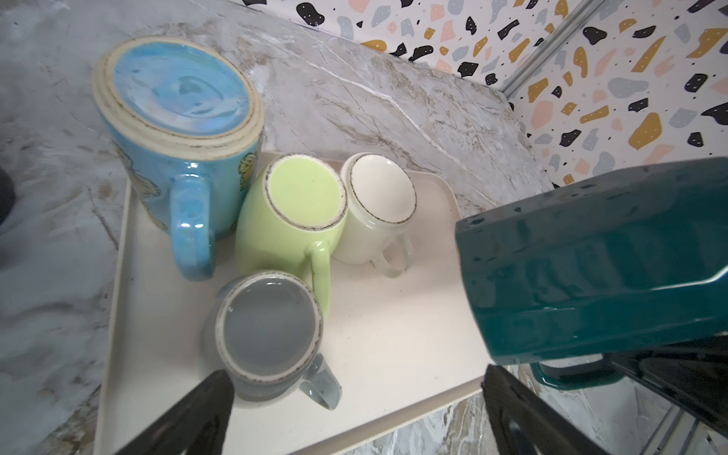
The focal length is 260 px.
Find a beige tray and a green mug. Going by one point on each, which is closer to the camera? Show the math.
Beige tray: at (403, 348), depth ≈ 26.8 cm
Green mug: at (294, 209), depth ≈ 15.7 cm
Comparison: 15.7 < 26.8
Closer to the camera: green mug
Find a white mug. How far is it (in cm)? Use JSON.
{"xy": [380, 188], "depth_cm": 22.8}
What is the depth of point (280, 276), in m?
0.139
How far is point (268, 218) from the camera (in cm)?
15.0
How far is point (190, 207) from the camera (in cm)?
13.9
